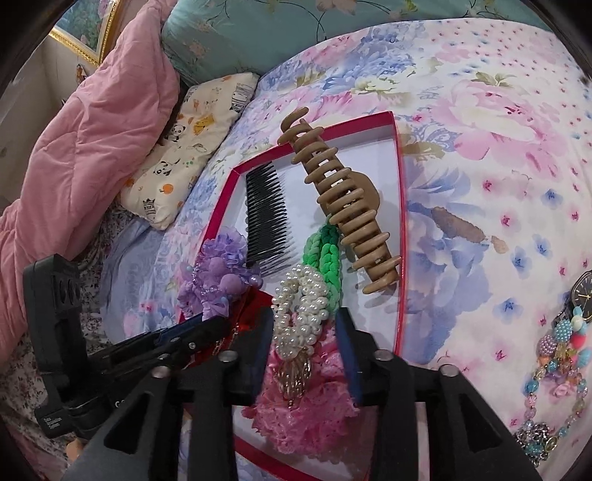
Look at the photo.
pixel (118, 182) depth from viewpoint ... 0.383 m
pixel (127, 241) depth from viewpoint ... 0.454 m
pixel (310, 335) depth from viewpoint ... 0.115 m
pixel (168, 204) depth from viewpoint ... 0.395 m
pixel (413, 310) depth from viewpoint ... 0.122 m
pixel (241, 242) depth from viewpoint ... 0.215 m
